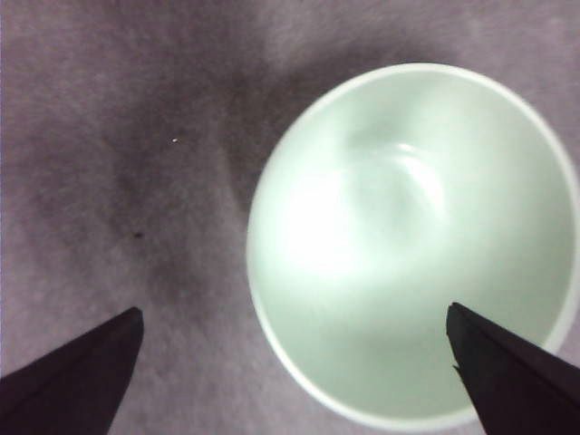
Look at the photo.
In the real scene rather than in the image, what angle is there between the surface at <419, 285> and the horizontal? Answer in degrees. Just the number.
22
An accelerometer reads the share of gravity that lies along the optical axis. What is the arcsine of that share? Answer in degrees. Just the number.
81
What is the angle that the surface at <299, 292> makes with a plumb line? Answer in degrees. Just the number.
38
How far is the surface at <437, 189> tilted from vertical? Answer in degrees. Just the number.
60
